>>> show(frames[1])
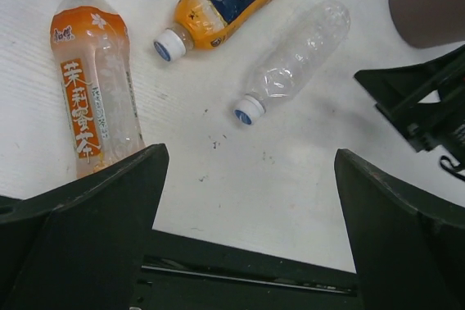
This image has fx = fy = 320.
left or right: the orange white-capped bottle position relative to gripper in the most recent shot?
left
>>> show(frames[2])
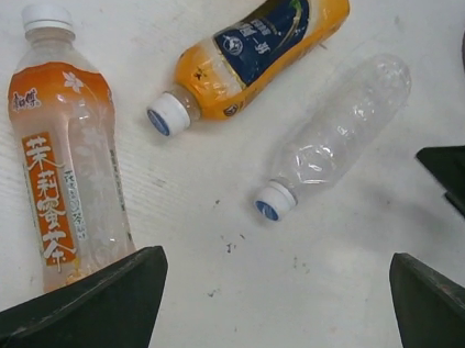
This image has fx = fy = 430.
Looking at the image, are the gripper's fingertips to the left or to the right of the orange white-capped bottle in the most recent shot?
right
